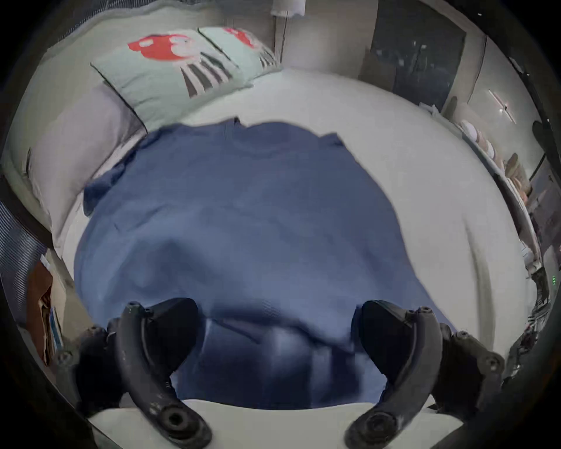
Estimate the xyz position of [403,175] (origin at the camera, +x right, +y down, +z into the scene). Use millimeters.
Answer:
(203, -81, 221)

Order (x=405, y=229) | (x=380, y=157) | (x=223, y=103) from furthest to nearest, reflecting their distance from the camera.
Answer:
(x=223, y=103) → (x=380, y=157) → (x=405, y=229)

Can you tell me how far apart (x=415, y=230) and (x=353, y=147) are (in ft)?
0.551

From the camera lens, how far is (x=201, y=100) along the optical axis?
30.6cm

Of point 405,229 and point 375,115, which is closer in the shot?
point 405,229

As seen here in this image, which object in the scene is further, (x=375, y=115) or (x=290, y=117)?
(x=375, y=115)

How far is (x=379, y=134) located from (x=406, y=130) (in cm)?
17.6

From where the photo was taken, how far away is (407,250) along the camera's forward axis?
0.155 metres

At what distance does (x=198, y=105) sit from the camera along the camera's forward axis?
1.011 ft

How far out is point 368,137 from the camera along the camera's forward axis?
277 mm

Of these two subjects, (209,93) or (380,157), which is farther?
(209,93)

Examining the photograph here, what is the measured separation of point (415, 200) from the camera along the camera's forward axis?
0.636 ft

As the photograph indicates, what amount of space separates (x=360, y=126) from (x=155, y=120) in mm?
451

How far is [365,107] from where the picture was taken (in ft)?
1.297

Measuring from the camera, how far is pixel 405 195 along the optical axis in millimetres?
197

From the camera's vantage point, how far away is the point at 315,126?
27.9cm

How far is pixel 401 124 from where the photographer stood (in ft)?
1.186

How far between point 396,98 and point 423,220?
3.408ft

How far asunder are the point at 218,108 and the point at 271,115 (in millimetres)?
146

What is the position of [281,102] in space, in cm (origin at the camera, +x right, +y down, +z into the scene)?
(0.1, -31.1, 35.0)

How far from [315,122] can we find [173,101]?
319 mm

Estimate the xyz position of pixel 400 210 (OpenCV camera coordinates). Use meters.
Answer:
(0.159, -0.019, 0.183)

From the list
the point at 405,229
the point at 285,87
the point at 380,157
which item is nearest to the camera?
the point at 405,229
